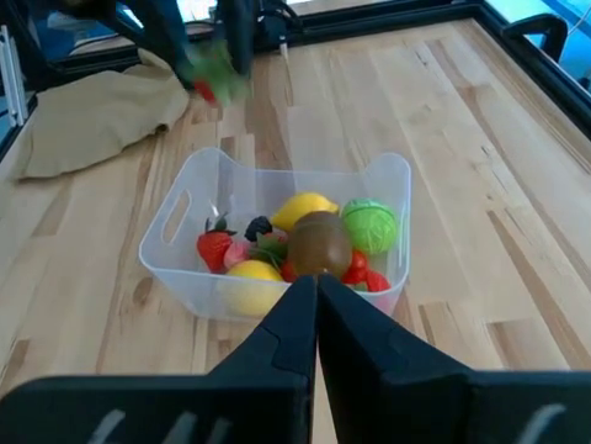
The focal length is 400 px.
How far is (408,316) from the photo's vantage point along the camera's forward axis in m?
0.328

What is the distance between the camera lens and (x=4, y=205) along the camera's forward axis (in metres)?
0.471

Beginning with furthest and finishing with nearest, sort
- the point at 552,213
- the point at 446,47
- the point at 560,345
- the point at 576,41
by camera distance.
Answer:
1. the point at 576,41
2. the point at 446,47
3. the point at 552,213
4. the point at 560,345

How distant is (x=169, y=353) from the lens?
0.325 meters

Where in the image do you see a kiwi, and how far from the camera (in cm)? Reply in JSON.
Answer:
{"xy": [319, 242], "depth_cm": 31.5}

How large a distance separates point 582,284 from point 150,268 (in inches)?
13.43

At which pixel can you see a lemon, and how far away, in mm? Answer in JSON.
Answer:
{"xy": [303, 209], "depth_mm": 366}

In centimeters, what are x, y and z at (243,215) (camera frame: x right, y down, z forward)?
(-5.5, -0.7, 41.4)

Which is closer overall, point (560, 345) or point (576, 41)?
point (560, 345)

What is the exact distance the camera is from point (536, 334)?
308 mm

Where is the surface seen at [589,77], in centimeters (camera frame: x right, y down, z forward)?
(146.9, -72.6, 206.1)

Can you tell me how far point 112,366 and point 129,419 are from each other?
33.2 centimetres

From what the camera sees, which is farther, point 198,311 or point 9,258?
point 9,258

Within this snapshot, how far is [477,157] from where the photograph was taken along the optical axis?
0.445m

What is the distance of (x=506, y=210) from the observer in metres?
0.392

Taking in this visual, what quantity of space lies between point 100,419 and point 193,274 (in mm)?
252

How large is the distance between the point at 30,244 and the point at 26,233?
0.070 feet

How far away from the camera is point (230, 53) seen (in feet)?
0.808

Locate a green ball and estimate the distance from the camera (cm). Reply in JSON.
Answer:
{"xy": [373, 225], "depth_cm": 33.4}

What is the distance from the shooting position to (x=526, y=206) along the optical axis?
1.285 ft
